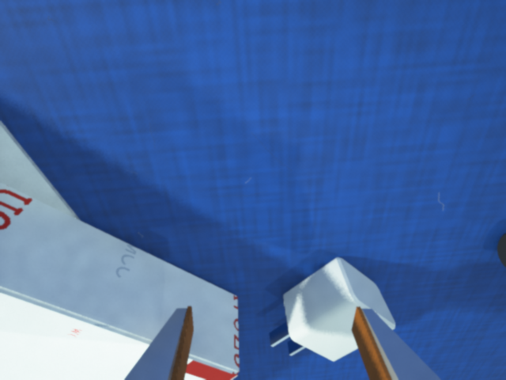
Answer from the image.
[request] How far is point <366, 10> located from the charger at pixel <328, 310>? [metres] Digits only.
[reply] 0.100
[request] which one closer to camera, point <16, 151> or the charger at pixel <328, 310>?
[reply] point <16, 151>
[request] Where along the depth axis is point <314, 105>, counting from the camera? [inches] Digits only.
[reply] 3.7
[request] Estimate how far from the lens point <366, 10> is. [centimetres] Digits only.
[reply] 8.1
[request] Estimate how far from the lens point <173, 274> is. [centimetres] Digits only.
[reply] 12.3
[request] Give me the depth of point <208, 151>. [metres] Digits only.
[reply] 0.100
